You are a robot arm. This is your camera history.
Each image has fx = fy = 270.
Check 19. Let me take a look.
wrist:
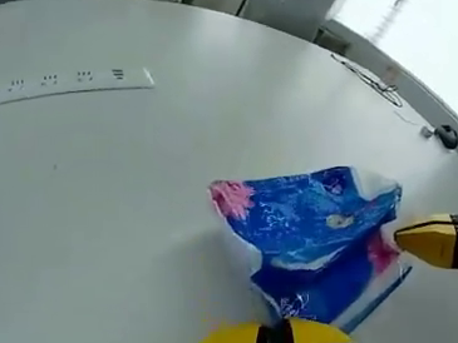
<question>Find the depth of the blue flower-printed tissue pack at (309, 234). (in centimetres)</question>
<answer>About 13.1 cm.</answer>
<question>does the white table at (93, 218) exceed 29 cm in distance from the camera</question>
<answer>No</answer>
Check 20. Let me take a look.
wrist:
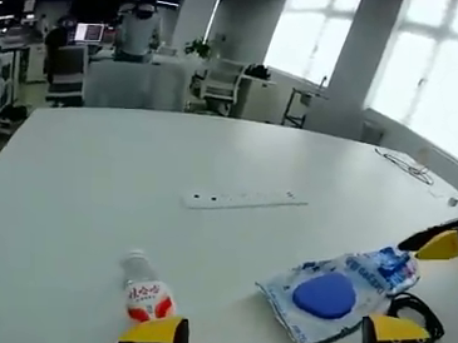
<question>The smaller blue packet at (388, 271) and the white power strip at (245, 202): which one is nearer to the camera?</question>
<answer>The smaller blue packet is closer to the camera.</answer>
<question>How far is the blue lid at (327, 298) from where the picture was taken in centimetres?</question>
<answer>Its depth is about 32.0 cm.</answer>
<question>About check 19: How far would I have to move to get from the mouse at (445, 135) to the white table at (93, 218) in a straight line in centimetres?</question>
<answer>I get 143.4 cm.</answer>
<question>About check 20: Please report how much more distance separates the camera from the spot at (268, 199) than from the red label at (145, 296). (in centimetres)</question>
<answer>The spot at (268, 199) is 33.5 cm farther back.</answer>
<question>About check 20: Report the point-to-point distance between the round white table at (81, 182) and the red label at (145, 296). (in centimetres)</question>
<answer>~32.6 cm</answer>
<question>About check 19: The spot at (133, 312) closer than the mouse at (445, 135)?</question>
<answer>Yes</answer>
